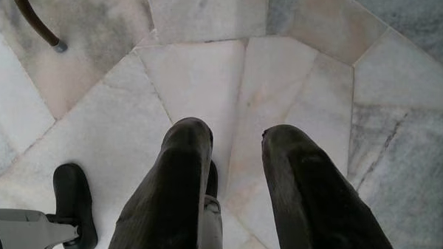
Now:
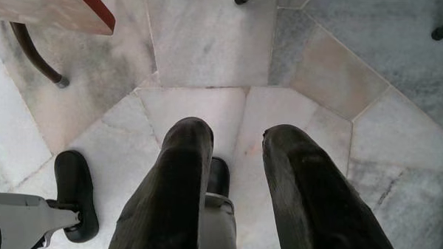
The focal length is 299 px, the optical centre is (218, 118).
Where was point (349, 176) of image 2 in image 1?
[354, 122]
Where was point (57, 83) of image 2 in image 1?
[55, 47]
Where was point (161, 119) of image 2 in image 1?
[162, 76]
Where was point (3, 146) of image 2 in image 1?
[6, 115]
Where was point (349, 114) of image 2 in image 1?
[350, 59]
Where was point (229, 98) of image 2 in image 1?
[229, 51]
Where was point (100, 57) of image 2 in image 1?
[97, 19]
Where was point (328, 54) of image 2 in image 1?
[324, 0]
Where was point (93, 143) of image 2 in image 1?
[95, 105]
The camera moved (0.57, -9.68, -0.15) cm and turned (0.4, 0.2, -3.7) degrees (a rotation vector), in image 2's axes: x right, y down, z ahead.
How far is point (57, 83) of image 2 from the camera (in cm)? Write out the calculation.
In image 1: (55, 47)
Lens distortion: small
Corrected for the turn = (55, 47) rotated by (-0.4, -0.2, 3.7) degrees = (59, 39)
Shift in y = 39 - 83 = -44 px
Pixels from centre = 39 - 118 = -79 px
Depth = (focal length * move down - pixels from centre * move ahead) / shift = (299 * (-9.68) - (-79) * (-0.15)) / (-44) = (-2894.32 - 11.85) / (-44) = -2906.17 / (-44) = 66.0 cm
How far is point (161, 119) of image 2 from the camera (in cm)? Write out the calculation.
In image 1: (162, 76)
Lens distortion: small
Corrected for the turn = (162, 76) rotated by (-0.4, -0.2, 3.7) degrees = (164, 75)
Shift in y = 75 - 119 = -44 px
Pixels from centre = 75 - 118 = -43 px
Depth = (focal length * move down - pixels from centre * move ahead) / shift = (299 * (-9.68) - (-43) * (-0.15)) / (-44) = (-2894.32 - 6.45) / (-44) = -2900.77 / (-44) = 65.9 cm
